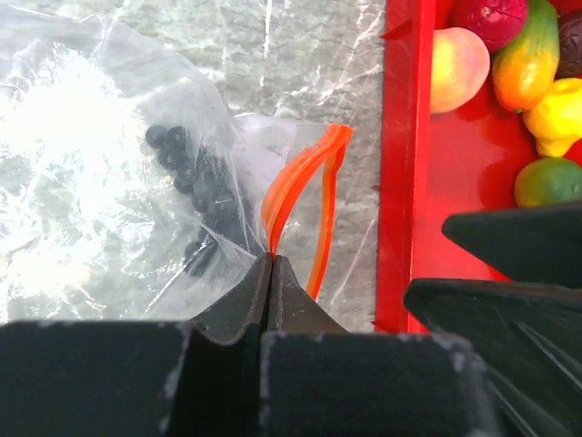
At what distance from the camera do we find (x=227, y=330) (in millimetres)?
73

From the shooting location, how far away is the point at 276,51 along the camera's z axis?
1.046 ft

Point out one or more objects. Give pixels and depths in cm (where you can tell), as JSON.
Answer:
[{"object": "orange-green mango", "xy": [526, 59], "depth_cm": 35.6}, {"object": "lime", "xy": [547, 182], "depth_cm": 39.5}, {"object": "lemon", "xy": [563, 113], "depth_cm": 38.0}, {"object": "clear bag", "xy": [92, 164]}, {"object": "red apple", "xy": [491, 18], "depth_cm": 32.9}]

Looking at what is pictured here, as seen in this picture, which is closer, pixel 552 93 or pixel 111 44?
pixel 111 44

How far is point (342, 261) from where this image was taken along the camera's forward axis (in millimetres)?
368

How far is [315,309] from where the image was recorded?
0.09 metres

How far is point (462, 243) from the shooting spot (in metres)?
0.18

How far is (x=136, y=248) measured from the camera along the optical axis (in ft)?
0.97

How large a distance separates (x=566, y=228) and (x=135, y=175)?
286 millimetres

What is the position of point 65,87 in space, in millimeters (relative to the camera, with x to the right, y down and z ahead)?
(-169, -100, 266)

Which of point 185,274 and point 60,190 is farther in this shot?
point 185,274

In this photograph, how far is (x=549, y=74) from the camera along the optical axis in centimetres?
36.2

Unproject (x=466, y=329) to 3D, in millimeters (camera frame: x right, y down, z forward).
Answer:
(57, 35, 113)

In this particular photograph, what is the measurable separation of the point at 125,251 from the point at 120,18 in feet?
0.60

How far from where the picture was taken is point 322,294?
0.36 m

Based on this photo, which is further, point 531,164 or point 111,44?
point 531,164

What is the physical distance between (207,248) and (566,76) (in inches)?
17.19

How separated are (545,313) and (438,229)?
321 mm
